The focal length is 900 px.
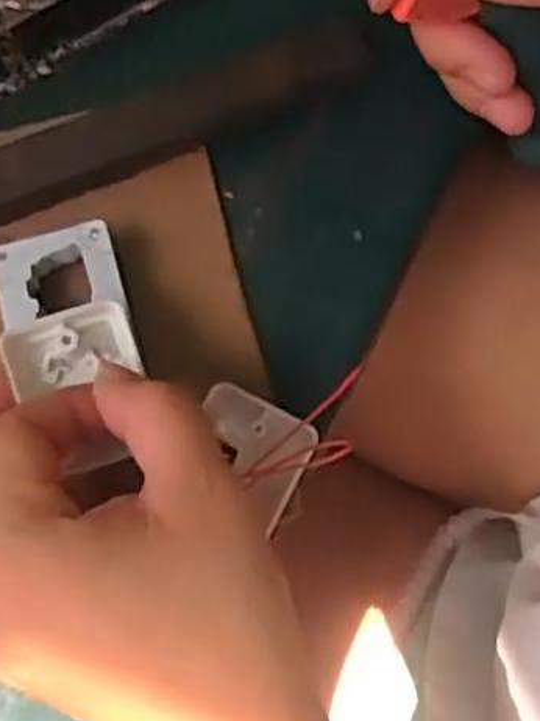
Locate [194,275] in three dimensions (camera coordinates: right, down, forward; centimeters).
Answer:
(-2.5, -2.8, 30.6)

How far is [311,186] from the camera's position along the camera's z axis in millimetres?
315

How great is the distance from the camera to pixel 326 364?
11.74 inches

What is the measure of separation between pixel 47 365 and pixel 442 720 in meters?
0.23

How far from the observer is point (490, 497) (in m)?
0.42

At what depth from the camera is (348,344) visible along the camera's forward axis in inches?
11.86

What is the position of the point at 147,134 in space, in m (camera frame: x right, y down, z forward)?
(-0.042, -0.077, 0.314)

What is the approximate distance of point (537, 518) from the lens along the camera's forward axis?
14.76 inches

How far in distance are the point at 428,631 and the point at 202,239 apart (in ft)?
0.66

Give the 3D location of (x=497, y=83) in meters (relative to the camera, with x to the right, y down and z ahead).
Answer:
(0.066, -0.080, 0.264)

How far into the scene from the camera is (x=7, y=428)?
0.23m

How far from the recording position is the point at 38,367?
10.86 inches

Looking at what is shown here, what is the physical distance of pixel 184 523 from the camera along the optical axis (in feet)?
0.72

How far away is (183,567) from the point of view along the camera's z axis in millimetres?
213
